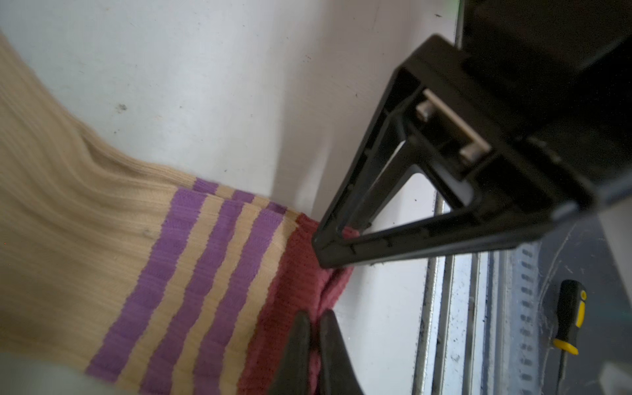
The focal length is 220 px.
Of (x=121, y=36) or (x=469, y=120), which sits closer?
(x=469, y=120)

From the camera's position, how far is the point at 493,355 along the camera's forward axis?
18.0 cm

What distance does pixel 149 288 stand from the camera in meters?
0.106

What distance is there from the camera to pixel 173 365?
0.105 metres

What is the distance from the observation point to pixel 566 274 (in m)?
0.231

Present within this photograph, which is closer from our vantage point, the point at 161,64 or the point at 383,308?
the point at 161,64

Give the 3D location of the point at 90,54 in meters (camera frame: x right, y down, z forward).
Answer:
(-0.119, -0.071, 0.117)

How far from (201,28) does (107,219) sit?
118 mm

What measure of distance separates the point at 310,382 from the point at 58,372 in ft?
0.381

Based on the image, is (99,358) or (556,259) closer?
(99,358)

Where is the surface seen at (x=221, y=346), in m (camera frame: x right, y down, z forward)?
(-0.048, 0.071, 0.112)

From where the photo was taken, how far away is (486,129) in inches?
2.47

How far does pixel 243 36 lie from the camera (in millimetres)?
149

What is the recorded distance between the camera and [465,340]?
17.5cm

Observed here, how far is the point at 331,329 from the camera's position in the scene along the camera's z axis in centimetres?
7.9

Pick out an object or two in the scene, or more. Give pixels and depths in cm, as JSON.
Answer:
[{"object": "beige sock", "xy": [86, 222], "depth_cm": 10.4}]

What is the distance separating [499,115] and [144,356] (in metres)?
0.165
